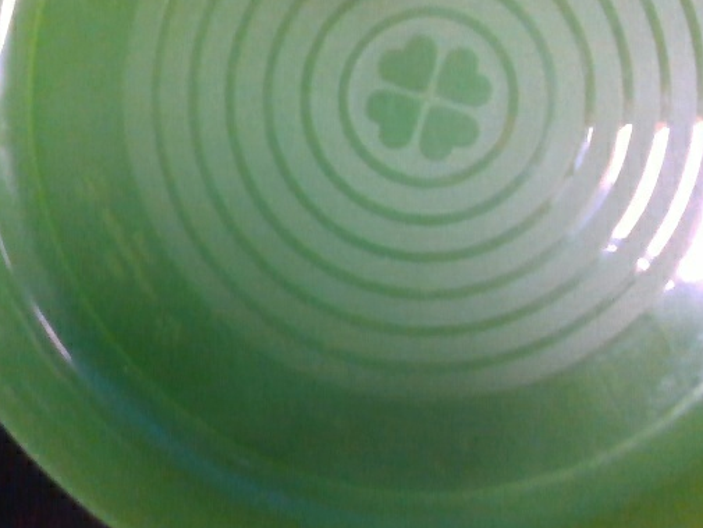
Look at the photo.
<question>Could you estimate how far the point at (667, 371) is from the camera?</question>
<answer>Approximately 16.0 cm.</answer>
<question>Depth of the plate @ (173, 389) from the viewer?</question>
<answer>Approximately 15.9 cm.</answer>
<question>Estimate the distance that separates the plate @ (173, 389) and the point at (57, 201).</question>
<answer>Approximately 4.1 cm.</answer>
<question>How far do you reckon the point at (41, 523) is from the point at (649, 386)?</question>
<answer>Approximately 11.8 cm.</answer>
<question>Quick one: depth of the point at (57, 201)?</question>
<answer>Approximately 15.9 cm.</answer>
